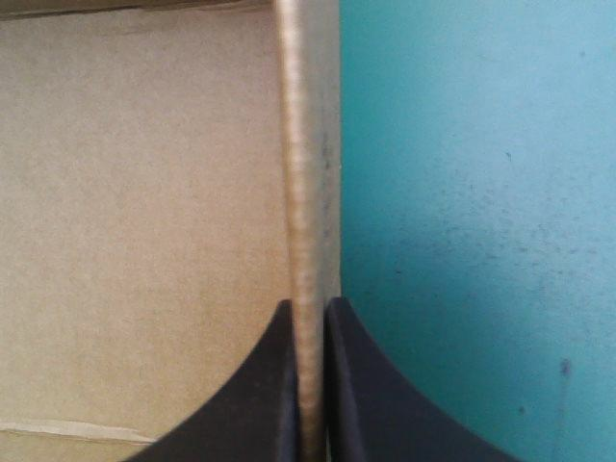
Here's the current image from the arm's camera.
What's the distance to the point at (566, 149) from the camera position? 33.1 cm.
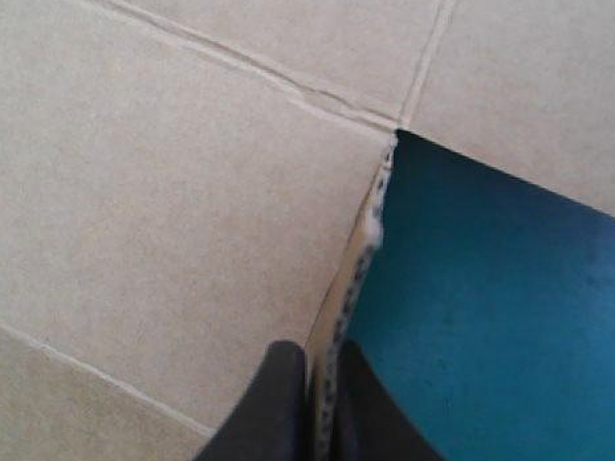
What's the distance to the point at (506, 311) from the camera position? 18.6 cm.
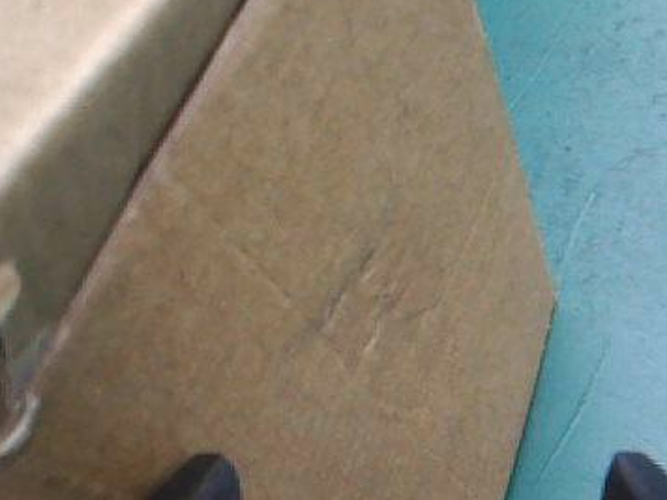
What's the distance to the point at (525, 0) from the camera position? 32.0 cm.
